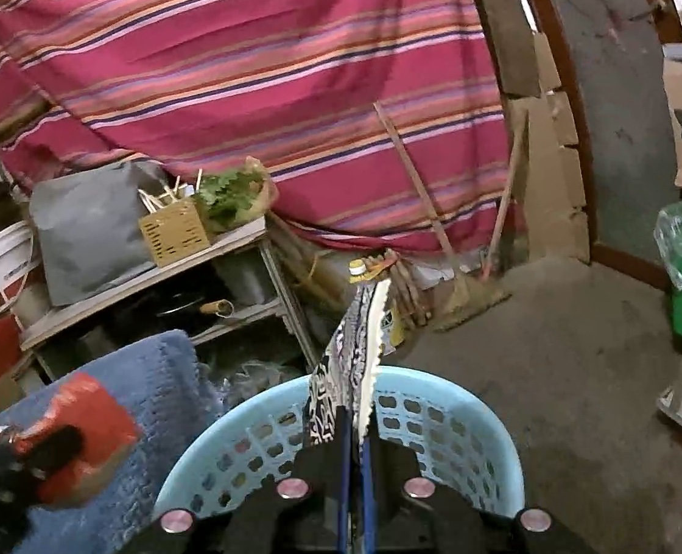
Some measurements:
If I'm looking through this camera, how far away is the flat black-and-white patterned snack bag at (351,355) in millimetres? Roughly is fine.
124

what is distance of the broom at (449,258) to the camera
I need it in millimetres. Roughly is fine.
1295

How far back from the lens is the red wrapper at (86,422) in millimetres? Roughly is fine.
158

